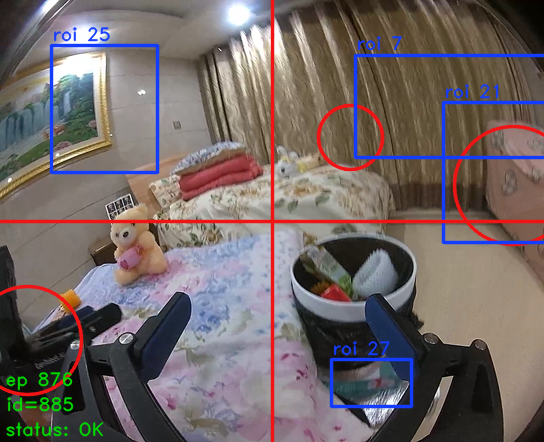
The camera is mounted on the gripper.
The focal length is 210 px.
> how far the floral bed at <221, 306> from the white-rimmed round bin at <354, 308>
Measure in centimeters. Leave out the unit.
21.9
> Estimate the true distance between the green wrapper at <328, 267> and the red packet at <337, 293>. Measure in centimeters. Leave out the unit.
5.2
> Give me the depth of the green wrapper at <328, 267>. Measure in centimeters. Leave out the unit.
30.4
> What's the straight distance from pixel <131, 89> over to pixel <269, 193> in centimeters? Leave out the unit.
183.3
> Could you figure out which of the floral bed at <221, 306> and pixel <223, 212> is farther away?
pixel <223, 212>
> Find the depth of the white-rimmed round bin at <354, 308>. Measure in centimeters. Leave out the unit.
22.4
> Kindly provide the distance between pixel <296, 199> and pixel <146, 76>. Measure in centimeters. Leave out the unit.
211.8
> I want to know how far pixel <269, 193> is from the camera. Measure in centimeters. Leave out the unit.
101.4
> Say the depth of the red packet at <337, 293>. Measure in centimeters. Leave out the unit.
26.1
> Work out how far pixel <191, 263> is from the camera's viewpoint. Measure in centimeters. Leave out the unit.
51.8
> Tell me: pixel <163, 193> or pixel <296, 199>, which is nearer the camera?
pixel <296, 199>
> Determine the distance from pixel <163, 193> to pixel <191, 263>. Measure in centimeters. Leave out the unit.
129.8
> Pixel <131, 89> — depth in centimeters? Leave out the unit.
128.8
